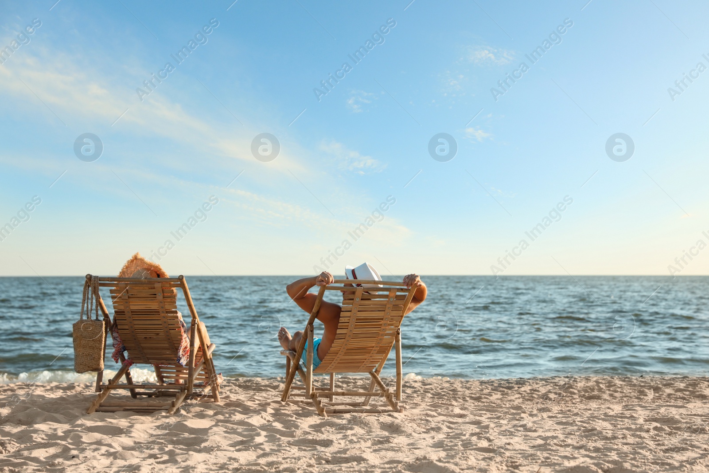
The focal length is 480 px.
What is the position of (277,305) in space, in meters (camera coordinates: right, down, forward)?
(-3.62, 3.26, 22.78)

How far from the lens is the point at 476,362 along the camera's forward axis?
26.3 feet

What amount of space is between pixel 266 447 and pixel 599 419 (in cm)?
268

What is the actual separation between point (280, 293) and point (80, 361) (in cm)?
3096

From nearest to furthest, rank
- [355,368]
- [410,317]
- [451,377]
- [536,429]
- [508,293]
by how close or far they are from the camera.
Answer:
[536,429]
[355,368]
[451,377]
[410,317]
[508,293]

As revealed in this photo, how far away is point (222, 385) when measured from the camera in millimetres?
5773

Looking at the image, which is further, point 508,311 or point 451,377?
point 508,311

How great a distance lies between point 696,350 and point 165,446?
9731 millimetres

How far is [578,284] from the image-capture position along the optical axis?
62.0 m

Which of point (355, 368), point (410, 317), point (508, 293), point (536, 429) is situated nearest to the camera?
point (536, 429)

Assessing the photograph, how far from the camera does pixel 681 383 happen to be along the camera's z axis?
20.3 feet

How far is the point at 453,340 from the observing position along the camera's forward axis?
34.9ft

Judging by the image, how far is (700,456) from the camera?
9.12 feet

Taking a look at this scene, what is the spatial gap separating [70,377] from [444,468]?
602cm

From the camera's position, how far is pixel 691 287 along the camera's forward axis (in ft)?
174

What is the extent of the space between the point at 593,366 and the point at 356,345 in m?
5.27

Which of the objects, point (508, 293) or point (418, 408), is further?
point (508, 293)

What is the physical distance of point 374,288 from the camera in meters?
3.91

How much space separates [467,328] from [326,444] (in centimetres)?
1038

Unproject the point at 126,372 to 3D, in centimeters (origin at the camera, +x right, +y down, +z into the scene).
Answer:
(-209, 124, 443)

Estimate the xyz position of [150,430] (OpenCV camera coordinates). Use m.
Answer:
(-1.47, 1.39, 3.47)

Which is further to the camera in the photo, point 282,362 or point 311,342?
point 282,362

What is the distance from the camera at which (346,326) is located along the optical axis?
156 inches
